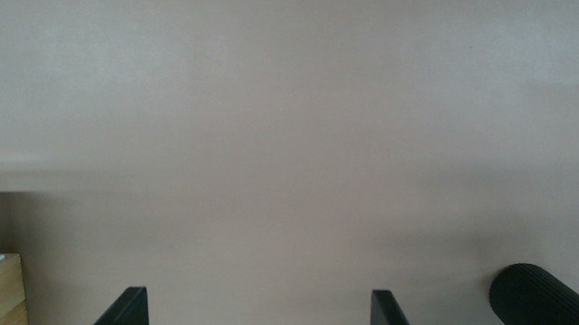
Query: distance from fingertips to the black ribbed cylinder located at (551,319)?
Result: 42.9 centimetres.
